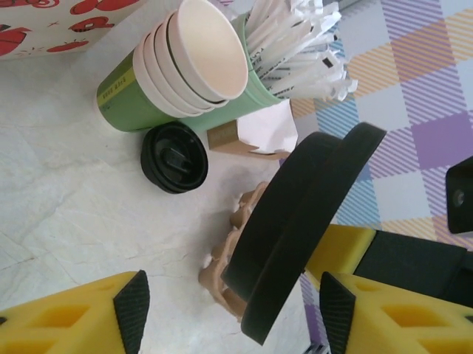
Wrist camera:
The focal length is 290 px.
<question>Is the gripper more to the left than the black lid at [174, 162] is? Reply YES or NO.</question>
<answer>NO</answer>
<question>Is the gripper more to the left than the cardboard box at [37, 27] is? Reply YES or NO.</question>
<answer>NO</answer>
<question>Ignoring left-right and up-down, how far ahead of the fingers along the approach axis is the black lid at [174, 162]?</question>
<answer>0.269 meters along the approach axis.</answer>
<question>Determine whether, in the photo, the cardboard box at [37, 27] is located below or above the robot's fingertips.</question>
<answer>In the photo, the cardboard box at [37, 27] is above the robot's fingertips.</answer>
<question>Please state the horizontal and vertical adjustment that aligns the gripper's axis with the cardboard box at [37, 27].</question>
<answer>Move the gripper 0.148 meters left and 0.079 meters up.</answer>
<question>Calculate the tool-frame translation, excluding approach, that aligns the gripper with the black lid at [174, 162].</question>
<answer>To center the black lid at [174, 162] on the tool axis, the gripper moves 0.072 meters left and 0.070 meters down.</answer>
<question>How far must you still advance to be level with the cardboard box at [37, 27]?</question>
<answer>0.178 meters from the fingertips.</answer>
